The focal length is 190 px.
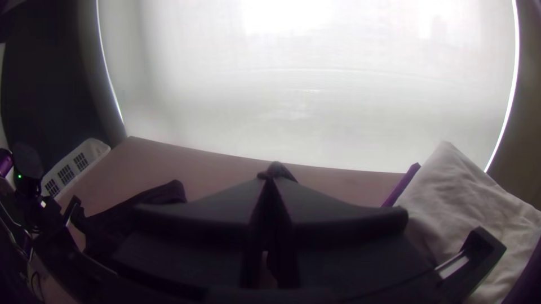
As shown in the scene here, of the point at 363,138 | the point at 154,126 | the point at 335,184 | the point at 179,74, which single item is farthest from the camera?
the point at 154,126

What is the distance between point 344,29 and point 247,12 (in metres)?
0.269

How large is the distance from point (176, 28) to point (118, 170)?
0.535 metres

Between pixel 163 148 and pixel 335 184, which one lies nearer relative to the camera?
pixel 335 184

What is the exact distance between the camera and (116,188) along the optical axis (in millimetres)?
422

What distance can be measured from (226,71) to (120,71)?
68.7cm

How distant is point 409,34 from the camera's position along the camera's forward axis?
351 millimetres

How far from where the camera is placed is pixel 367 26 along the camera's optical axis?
0.391 m

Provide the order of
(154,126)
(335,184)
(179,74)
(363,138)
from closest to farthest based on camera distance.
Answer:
(335,184) → (363,138) → (179,74) → (154,126)

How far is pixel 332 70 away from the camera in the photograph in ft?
1.562

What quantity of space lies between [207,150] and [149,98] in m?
0.370

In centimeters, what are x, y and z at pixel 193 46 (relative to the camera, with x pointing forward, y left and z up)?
(57.3, 26.0, 27.9)

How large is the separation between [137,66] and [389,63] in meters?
0.961

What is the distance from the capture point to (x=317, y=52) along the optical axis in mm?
468

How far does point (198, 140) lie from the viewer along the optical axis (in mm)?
758

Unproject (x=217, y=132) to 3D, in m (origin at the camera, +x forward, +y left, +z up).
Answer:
(0.703, 0.200, -0.013)

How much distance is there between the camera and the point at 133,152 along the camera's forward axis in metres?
0.594

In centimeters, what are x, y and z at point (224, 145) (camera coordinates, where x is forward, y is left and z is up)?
(72.1, 17.8, -6.2)

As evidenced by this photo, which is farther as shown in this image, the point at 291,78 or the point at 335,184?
the point at 291,78

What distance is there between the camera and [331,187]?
391 millimetres

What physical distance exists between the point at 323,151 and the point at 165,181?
0.471 meters

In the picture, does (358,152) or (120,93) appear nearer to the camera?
(358,152)

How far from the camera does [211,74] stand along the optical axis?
600 mm
